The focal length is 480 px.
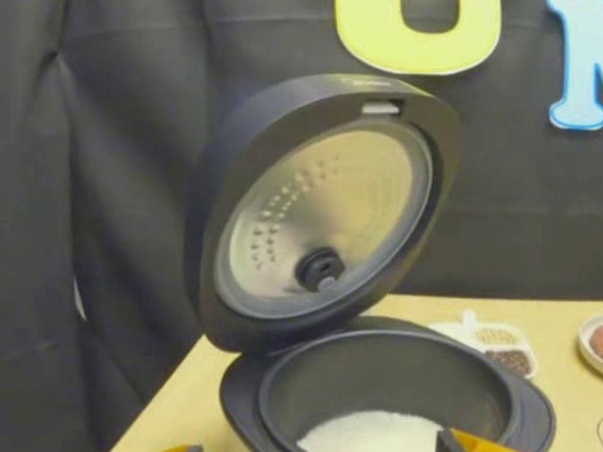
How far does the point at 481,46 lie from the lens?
0.759m

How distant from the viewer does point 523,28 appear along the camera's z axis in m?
0.738

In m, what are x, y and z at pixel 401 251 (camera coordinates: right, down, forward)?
(0.098, 0.029, 0.457)

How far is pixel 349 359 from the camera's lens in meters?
0.449

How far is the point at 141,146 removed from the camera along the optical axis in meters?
0.900

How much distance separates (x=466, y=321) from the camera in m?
0.759

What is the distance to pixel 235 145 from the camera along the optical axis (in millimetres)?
275

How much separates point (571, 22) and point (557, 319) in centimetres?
64.2

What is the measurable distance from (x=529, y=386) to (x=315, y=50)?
71.4 centimetres

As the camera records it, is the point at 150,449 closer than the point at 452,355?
No

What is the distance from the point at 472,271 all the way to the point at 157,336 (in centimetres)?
71.2

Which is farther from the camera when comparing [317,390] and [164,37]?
[164,37]

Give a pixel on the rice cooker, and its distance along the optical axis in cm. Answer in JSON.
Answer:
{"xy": [377, 448], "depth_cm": 40.8}

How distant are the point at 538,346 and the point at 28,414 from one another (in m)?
0.945

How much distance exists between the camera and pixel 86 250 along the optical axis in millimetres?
962

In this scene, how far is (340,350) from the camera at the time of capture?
44.3 centimetres

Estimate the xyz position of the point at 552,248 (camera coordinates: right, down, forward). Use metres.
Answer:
(0.501, 0.053, 0.851)

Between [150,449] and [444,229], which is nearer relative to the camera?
[150,449]
